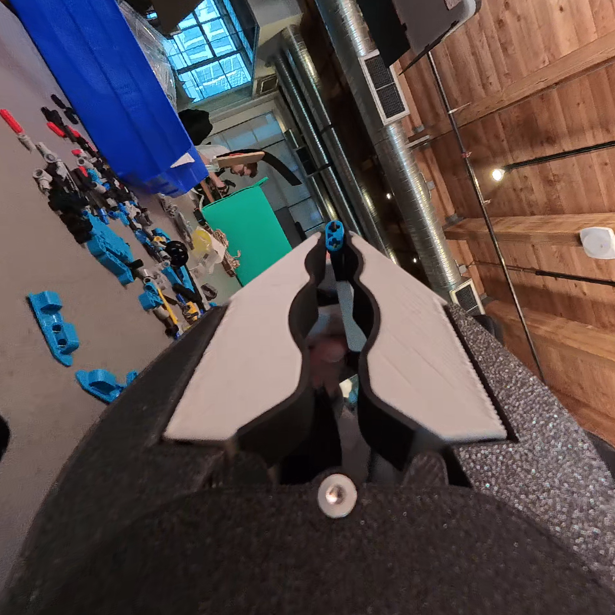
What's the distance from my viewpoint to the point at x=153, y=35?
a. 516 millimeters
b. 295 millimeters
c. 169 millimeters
a
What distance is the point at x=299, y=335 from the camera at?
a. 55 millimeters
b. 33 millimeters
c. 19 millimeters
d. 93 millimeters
d
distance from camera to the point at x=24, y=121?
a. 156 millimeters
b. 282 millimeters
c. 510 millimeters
b
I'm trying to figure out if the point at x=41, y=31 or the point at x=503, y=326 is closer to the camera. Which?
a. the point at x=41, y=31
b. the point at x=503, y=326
a
